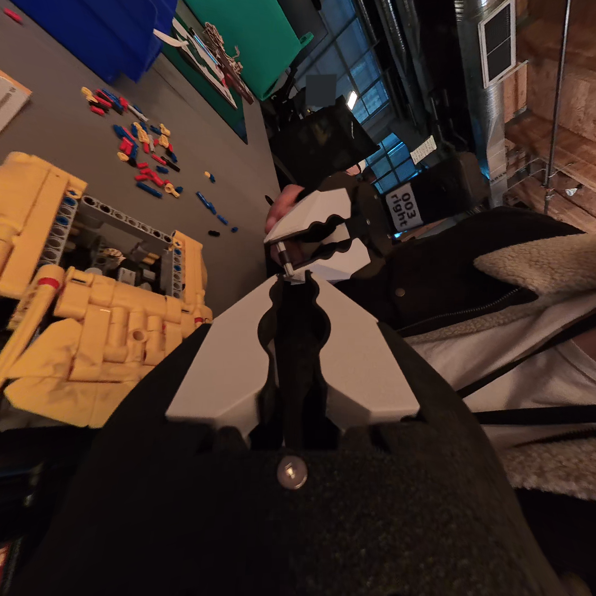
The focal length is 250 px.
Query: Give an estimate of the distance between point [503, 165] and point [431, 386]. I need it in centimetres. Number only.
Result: 553.0
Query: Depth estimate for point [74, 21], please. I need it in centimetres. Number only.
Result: 25.1
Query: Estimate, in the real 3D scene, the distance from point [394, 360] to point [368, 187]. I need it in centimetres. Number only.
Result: 20.8
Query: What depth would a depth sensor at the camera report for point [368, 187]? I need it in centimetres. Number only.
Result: 24.0
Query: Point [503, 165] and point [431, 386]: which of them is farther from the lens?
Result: point [503, 165]
